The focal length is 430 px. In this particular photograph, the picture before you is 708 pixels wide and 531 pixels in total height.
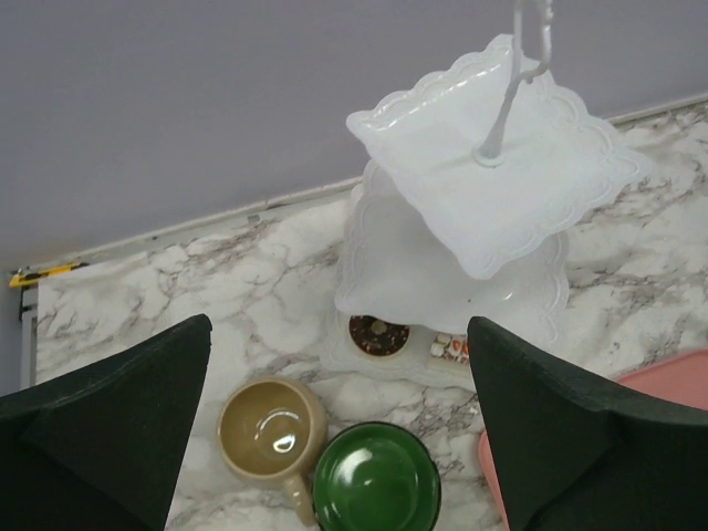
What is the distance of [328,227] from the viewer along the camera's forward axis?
56.6cm

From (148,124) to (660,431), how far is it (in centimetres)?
48.9

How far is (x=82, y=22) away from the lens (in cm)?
34.2

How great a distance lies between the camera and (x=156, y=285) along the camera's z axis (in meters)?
0.54

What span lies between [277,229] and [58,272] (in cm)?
28.5

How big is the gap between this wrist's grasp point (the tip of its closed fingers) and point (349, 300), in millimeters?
227

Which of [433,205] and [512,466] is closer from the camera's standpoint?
[512,466]

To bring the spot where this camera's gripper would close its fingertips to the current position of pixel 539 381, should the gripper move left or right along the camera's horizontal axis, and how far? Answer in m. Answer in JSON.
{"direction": "right", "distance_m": 0.045}

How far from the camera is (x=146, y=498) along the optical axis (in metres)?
0.10

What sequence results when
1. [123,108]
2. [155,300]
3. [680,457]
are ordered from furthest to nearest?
[155,300], [123,108], [680,457]

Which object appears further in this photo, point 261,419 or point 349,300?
point 261,419

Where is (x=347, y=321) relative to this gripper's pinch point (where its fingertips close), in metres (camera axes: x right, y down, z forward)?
(-0.004, 0.038, 0.342)

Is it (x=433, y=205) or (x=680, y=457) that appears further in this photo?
(x=433, y=205)

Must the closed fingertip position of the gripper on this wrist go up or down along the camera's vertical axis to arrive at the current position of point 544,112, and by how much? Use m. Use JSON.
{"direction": "up", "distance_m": 0.131}

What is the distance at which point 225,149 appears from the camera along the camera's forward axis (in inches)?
19.63

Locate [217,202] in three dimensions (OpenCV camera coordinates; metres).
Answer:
(-0.186, -0.090, 0.572)

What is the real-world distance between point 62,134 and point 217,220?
20.0 centimetres

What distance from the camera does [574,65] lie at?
1.770 feet

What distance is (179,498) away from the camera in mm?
434

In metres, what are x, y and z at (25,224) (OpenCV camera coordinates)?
(-0.391, -0.055, 0.505)

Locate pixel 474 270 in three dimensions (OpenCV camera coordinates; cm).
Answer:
(6.7, 0.0, 25.0)

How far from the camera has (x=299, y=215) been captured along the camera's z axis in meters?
0.58

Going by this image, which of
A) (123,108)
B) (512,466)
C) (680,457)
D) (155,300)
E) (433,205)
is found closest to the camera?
(680,457)

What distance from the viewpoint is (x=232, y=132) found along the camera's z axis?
18.85 inches

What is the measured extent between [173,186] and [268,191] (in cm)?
11.9

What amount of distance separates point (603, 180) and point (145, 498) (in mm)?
294

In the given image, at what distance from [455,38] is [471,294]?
276 mm
